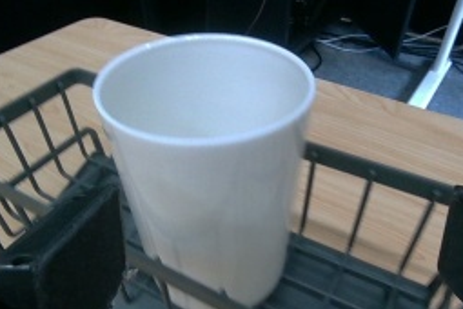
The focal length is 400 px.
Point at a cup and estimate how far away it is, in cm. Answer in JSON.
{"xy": [209, 162], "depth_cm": 11.2}
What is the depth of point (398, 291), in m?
0.20
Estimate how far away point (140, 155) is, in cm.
11.5
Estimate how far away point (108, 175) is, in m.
0.26
